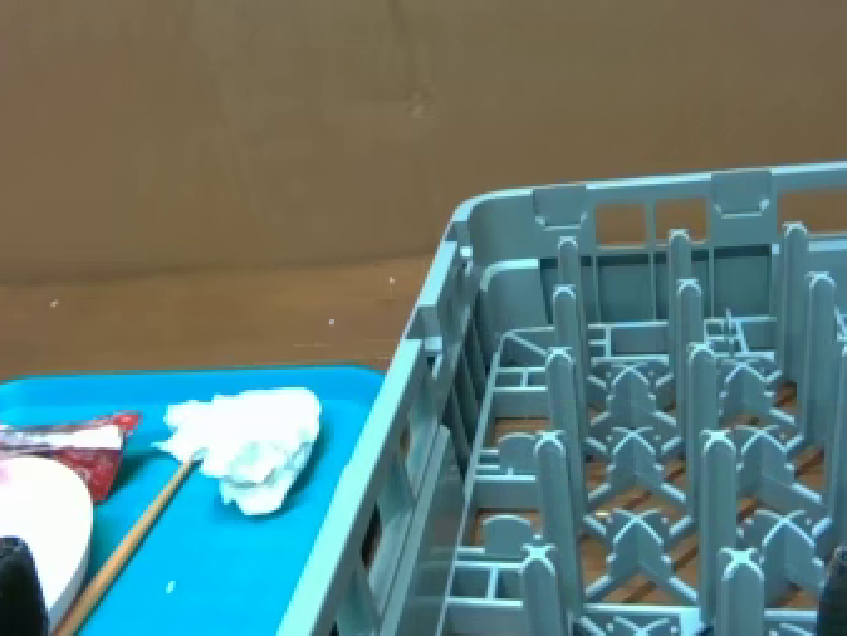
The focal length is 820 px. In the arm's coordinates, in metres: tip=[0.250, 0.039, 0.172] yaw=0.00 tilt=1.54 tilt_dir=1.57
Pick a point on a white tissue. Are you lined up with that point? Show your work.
White tissue: pixel (252, 428)
Where the gripper would land if lowered vertically: below the picture
Gap right in the picture: about -0.110 m
Gap up in the picture: about 0.256 m
Picture right, in the arm's axes = (cos(yaw), sin(yaw)) = (cos(0.00), sin(0.00)) = (1.000, 0.000)
Picture up, in the arm's axes = (-sin(yaw), cos(yaw)) = (0.000, 1.000)
Move = gap right * picture right + gap up * picture up = -0.110 * (1.000, 0.000) + 0.256 * (0.000, 1.000) = (-0.110, 0.256) m
New position = tip + move = (0.250, 0.039) + (-0.110, 0.256) = (0.140, 0.295) m
Distance to move = sqrt((-0.110)^2 + 0.256^2) = 0.279 m
Lined up (within 0.02 m)? 0.279 >= 0.02, so no
